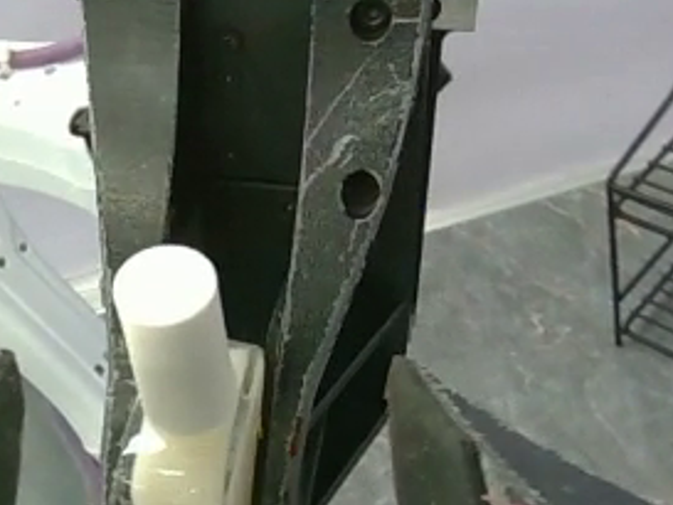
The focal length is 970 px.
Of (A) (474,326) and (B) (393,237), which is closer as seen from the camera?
(B) (393,237)

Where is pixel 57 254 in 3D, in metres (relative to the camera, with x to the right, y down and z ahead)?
(-0.276, 0.003, 0.932)

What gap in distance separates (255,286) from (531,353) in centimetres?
58.4

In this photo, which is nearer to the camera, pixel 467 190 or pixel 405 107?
pixel 405 107

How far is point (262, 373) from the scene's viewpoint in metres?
0.179

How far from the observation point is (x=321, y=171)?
0.186 meters

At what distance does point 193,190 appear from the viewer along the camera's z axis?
0.207 meters

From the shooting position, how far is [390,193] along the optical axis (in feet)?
0.668

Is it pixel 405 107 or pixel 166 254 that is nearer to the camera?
pixel 166 254

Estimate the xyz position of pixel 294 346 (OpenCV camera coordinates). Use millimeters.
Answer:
(-8, 18, 182)

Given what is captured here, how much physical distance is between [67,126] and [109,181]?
19.7cm

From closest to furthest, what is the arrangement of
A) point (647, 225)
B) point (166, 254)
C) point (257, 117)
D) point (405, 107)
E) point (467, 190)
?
1. point (166, 254)
2. point (405, 107)
3. point (257, 117)
4. point (647, 225)
5. point (467, 190)

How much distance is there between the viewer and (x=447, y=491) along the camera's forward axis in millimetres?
116

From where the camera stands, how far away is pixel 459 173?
926mm

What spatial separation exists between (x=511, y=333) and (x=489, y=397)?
0.063 meters

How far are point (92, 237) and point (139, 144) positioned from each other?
30.01 inches

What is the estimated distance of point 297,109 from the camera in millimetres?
204

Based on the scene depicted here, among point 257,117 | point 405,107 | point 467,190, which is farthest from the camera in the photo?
point 467,190

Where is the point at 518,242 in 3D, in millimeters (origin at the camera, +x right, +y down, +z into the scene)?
(155, -8, 856)

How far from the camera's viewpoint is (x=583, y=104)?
0.905m

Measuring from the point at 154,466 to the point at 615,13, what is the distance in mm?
771

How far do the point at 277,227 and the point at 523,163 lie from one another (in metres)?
0.739

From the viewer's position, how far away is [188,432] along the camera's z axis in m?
0.158
